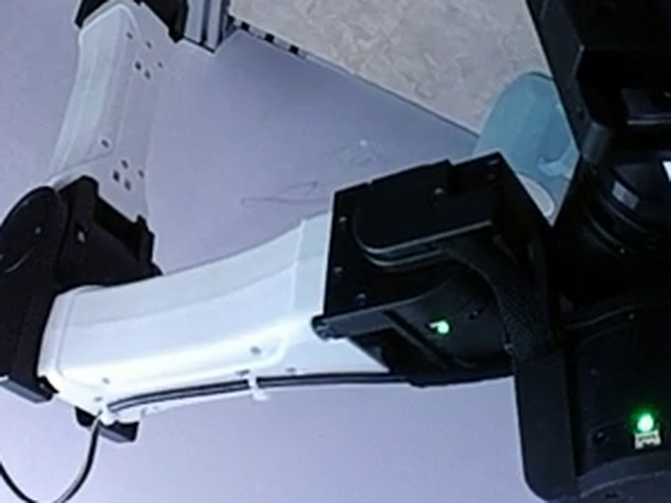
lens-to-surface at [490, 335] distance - 27.2 cm
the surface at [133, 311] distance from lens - 36.6 cm
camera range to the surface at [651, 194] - 20.6 cm
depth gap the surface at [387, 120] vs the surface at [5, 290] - 45.9 cm
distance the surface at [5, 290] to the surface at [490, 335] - 28.9 cm
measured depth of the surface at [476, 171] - 25.8 cm
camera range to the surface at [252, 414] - 77.4 cm
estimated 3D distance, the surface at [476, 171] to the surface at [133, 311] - 18.6 cm
